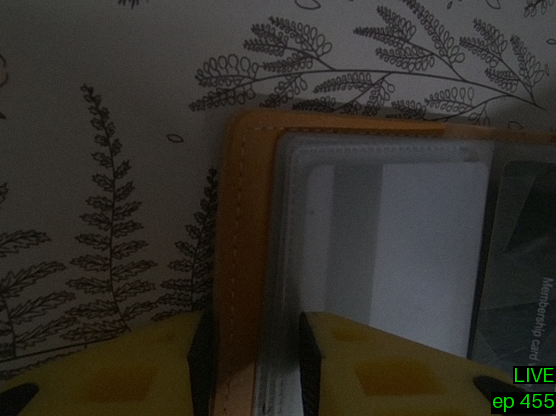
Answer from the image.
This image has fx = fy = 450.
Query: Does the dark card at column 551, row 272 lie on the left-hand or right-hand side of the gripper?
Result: Right
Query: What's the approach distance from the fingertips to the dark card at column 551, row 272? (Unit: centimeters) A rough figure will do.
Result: About 2 centimetres
